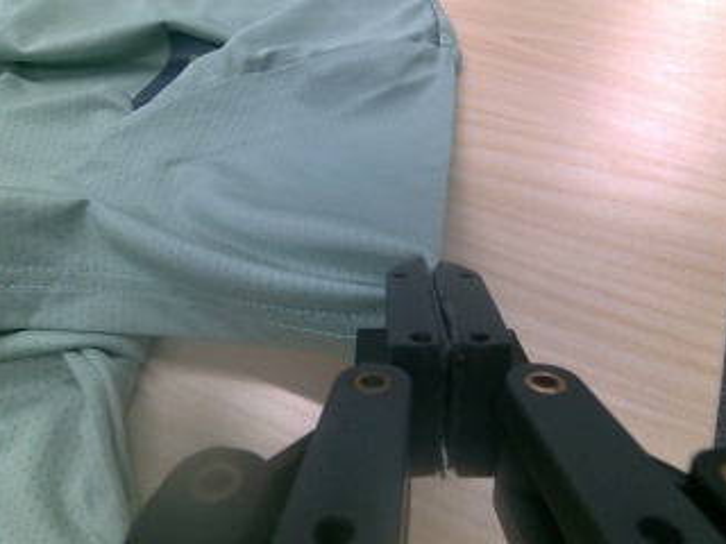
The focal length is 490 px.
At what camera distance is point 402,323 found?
8.7 centimetres

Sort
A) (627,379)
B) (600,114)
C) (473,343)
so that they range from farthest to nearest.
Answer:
(600,114) > (627,379) > (473,343)

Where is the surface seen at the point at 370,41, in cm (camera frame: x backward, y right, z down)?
(-22.8, 0.4, -10.7)

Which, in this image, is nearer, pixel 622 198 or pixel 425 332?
pixel 425 332

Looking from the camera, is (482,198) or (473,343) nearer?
(473,343)

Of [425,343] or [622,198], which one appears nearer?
[425,343]

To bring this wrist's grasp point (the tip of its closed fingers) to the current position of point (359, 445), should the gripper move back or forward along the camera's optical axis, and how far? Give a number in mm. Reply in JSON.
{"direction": "back", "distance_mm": 52}

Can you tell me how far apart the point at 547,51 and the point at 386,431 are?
22.4cm

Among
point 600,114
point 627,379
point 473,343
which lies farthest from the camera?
point 600,114

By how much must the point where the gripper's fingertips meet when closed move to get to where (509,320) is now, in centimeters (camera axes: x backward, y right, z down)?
(-4.7, 3.4, 0.9)

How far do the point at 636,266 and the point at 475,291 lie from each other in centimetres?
10.1

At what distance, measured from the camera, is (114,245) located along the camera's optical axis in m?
0.173

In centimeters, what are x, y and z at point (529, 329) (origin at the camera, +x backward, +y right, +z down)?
(-15.7, 5.4, 1.9)

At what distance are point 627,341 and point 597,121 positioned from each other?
100 mm

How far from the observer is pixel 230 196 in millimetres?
180

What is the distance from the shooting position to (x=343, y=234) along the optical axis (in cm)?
16.3

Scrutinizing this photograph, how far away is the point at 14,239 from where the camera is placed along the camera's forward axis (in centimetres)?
17.2

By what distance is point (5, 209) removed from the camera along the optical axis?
170mm

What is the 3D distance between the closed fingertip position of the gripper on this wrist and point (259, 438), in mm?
71

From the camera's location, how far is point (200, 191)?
182 mm

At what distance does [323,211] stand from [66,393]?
98mm

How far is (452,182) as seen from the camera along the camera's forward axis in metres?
0.190

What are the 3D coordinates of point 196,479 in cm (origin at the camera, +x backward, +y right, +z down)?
(-5.8, -1.9, 2.4)

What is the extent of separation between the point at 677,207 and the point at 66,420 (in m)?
0.214

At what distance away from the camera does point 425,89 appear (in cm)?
21.0

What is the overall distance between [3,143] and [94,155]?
4.0 centimetres

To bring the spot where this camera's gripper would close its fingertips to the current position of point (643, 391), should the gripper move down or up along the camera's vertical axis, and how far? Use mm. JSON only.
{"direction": "down", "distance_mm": 29}
